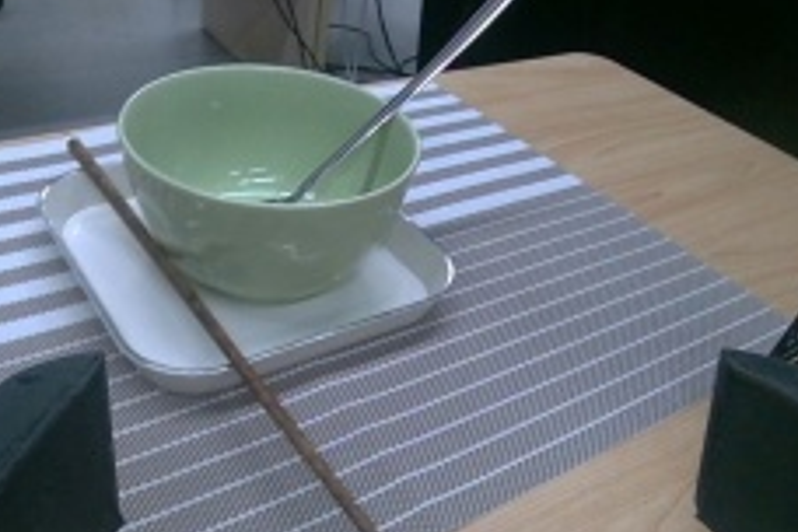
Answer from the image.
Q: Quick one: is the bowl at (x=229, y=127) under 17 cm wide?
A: yes
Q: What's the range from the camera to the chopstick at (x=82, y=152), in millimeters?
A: 359 mm
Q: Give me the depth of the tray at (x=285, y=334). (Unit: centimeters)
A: 31 cm
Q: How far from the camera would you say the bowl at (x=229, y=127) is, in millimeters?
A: 349 mm
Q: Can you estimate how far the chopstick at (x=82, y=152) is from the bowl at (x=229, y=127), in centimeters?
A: 7 cm
